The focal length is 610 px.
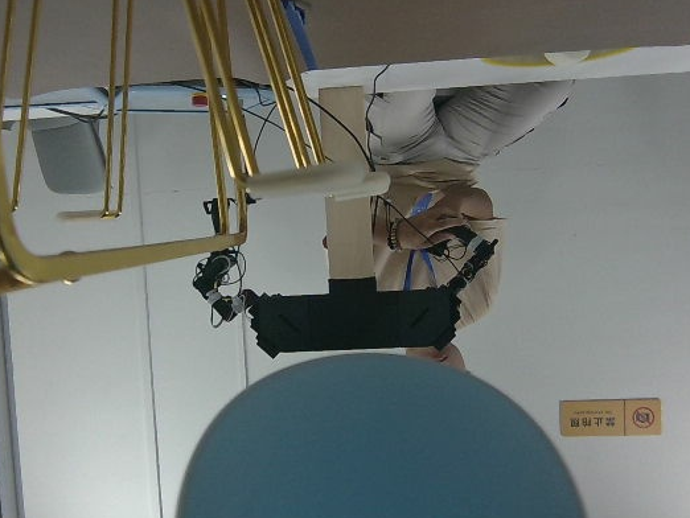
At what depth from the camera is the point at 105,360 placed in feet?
8.706

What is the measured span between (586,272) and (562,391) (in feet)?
1.621

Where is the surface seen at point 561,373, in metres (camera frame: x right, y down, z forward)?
(0.878, 0.464, 2.542)

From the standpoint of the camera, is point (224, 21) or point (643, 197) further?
point (643, 197)

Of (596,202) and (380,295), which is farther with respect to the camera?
(596,202)

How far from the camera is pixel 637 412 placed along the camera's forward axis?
2537mm

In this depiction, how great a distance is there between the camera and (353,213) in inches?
50.61

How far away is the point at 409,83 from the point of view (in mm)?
1259

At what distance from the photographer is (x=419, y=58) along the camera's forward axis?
642 millimetres

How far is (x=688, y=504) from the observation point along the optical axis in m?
2.553

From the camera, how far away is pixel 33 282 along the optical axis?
0.403 feet

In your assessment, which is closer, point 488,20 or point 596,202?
point 488,20

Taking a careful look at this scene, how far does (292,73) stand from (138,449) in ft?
8.897

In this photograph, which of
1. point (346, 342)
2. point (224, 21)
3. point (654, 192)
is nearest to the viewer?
point (224, 21)

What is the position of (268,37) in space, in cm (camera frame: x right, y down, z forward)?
(-2.5, -7.4, 20.2)

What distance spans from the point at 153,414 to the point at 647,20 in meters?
2.542

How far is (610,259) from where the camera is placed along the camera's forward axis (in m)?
2.506

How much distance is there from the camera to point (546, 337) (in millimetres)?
2536

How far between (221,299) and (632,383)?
6.257ft

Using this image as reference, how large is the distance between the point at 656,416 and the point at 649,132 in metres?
1.142

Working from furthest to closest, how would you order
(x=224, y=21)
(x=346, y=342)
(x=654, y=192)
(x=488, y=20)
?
(x=654, y=192), (x=346, y=342), (x=488, y=20), (x=224, y=21)

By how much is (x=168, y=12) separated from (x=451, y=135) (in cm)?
126.8

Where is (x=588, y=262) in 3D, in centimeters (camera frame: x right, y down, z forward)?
(98.1, 1.3, 251.0)
